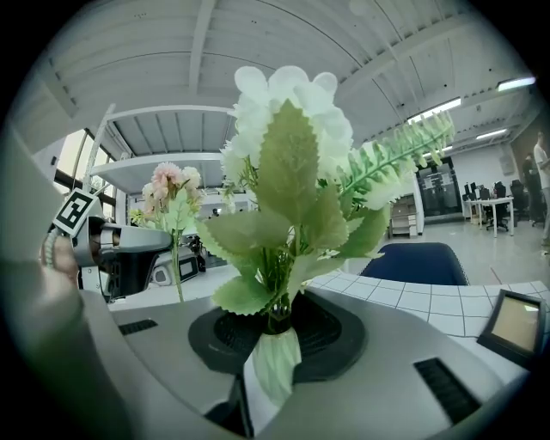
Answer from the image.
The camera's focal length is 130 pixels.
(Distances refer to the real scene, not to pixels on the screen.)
Compute the norm of the vector from pixel <387, 285> to pixel <366, 287>.
2.2 inches

Compute the norm of the vector from pixel <198, 150> to pixel <196, 113>.
20.7 inches

Compute the norm of the vector from pixel <190, 113> to pixel <202, 150>.
21.5 inches

Depth order question: does pixel <198, 150> come after pixel <190, 113> going away from the camera? (yes/no)
Yes

